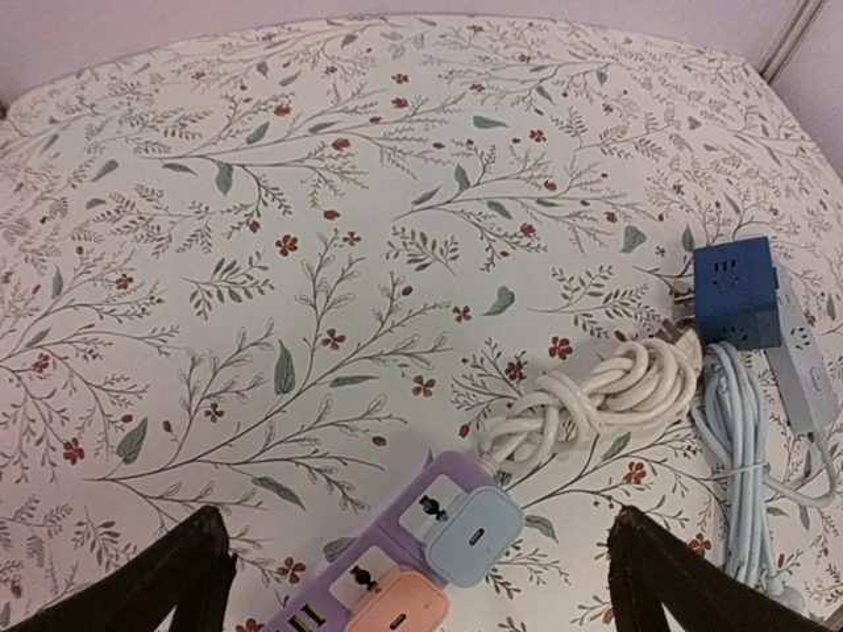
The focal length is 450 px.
Operator: To reach the light blue plug starting at the purple power strip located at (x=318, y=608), which would be the wrong way to move in the image, right or left?
Robot: left
Operator: After a horizontal flip of the picture, which one should I tell a viewer is the leftmost, the light blue plug or the purple power strip?
Robot: the light blue plug
